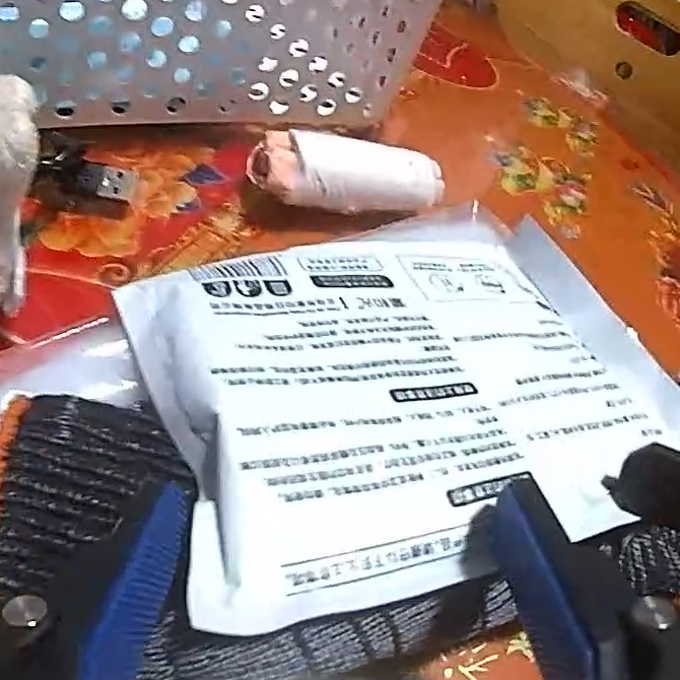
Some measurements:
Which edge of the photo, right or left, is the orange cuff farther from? right
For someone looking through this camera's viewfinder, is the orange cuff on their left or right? left
